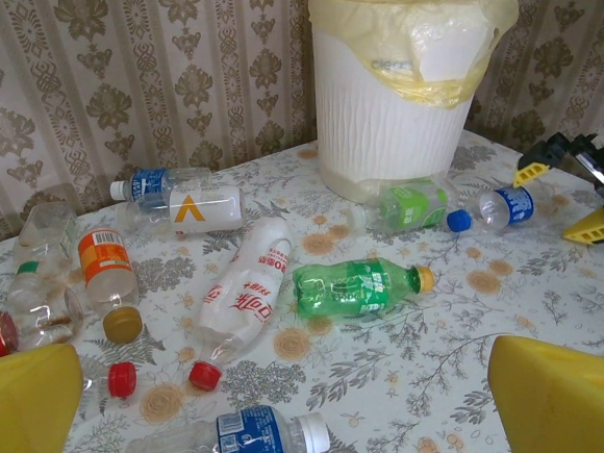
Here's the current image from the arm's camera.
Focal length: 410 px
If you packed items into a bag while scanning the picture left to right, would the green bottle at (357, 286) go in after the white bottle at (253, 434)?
yes

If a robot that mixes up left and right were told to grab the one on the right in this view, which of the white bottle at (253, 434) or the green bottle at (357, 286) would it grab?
the white bottle

